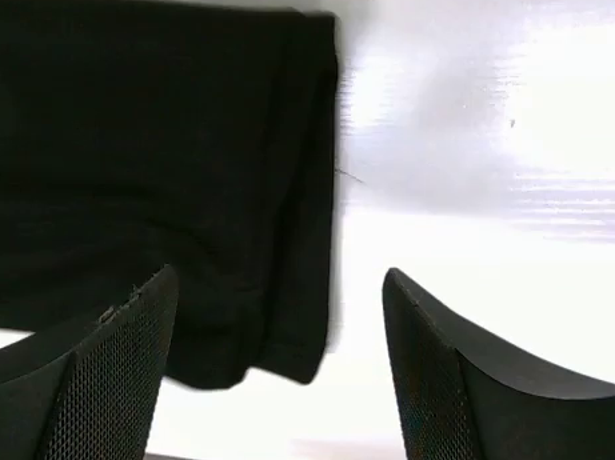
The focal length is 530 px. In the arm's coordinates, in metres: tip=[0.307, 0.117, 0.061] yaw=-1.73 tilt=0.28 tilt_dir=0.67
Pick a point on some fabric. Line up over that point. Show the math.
Fabric: at (63, 144)
Going straight down, the gripper lands at: (312, 178)
Error right in the image ~ -0.093 m
Error up in the image ~ 0.006 m
Image right, in the arm's axes = (cos(yaw), sin(yaw)) = (cos(-1.73), sin(-1.73)) = (-0.159, -0.987)
Image up, in the arm's axes = (-sin(yaw), cos(yaw)) = (0.987, -0.159)
Move = error right * image right + error up * image up = -0.093 * (-0.159, -0.987) + 0.006 * (0.987, -0.159) = (0.021, 0.091) m
Target = tip + move = (0.307, 0.117) + (0.021, 0.091) = (0.328, 0.208) m
Distance to move = sqrt(0.021**2 + 0.091**2) = 0.093 m
Already lined up (within 0.02 m)? 0.093 >= 0.02, so no
